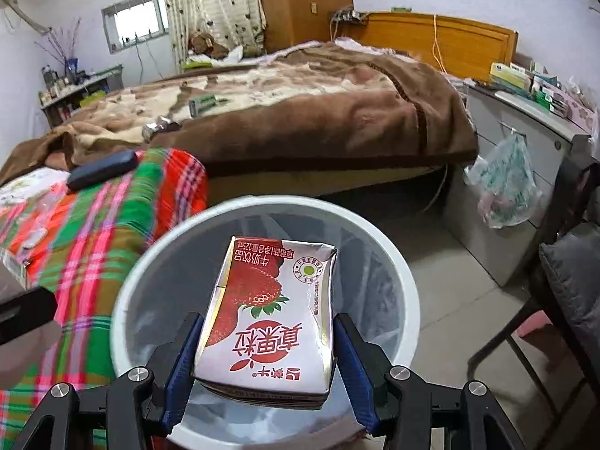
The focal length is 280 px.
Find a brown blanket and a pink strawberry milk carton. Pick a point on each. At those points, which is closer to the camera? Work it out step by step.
Brown blanket: pixel (294, 100), depth ≈ 65.8 cm
Pink strawberry milk carton: pixel (272, 318), depth ≈ 10.3 cm
Depths: 10.3 < 65.8
Closer: pink strawberry milk carton
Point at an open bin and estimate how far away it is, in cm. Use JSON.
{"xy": [145, 263], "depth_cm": 24.1}
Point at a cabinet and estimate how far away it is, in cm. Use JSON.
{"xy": [477, 233], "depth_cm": 73.9}
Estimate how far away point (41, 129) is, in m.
1.639
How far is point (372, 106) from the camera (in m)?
0.665
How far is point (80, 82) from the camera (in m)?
1.746
